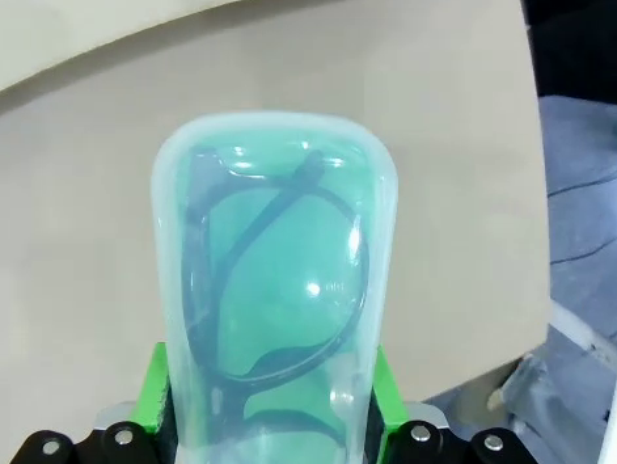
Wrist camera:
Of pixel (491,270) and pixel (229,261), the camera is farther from pixel (491,270).
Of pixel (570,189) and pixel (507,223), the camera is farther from pixel (570,189).
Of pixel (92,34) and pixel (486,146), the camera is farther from pixel (486,146).
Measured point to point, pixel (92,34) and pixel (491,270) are 32.0cm apart.
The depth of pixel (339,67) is 27.9cm.
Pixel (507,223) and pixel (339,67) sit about 17.7cm from each other.
